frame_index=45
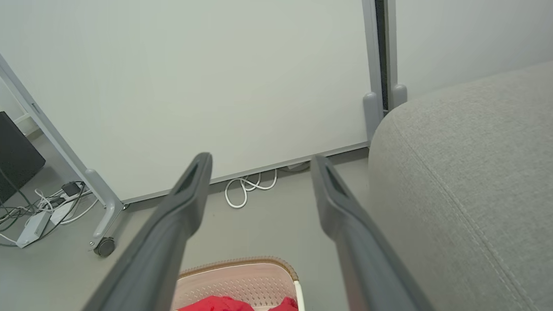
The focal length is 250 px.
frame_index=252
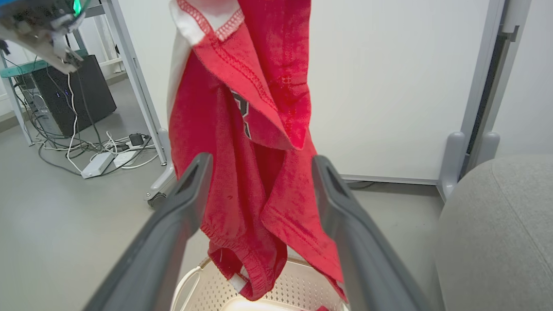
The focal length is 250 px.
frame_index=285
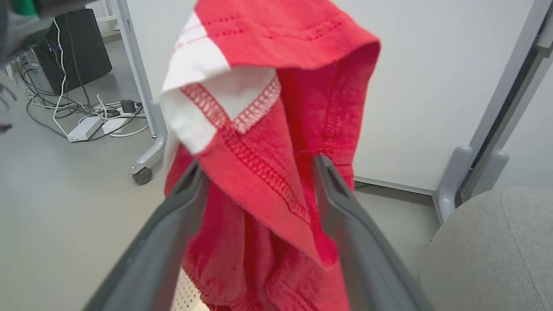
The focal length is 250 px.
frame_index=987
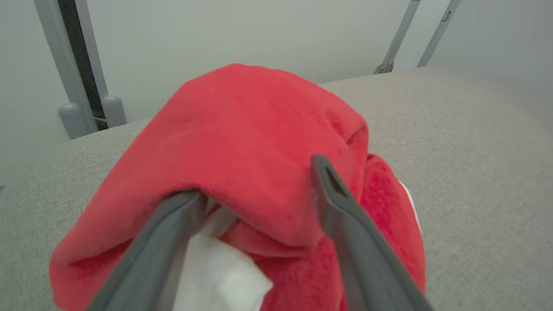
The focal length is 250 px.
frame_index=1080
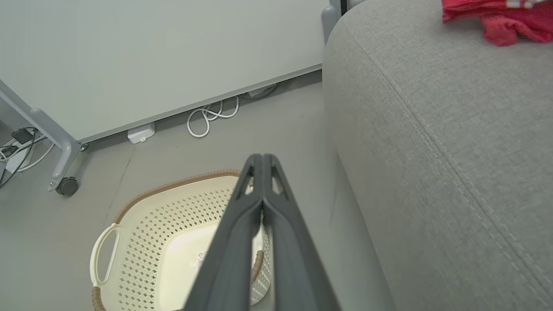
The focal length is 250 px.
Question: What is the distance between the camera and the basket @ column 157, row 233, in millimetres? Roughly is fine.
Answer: 548 mm.

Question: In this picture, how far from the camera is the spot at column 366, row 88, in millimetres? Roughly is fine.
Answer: 292 mm.

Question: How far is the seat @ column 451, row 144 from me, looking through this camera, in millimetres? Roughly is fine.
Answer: 193 mm.

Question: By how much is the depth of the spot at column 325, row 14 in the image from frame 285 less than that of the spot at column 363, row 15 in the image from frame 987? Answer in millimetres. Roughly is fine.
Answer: 720 mm.

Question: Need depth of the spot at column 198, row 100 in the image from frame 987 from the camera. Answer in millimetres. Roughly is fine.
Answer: 122 mm.

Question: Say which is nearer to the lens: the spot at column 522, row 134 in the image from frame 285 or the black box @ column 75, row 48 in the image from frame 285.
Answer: The spot at column 522, row 134 in the image from frame 285.

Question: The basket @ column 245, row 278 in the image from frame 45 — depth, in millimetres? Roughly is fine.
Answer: 506 mm.

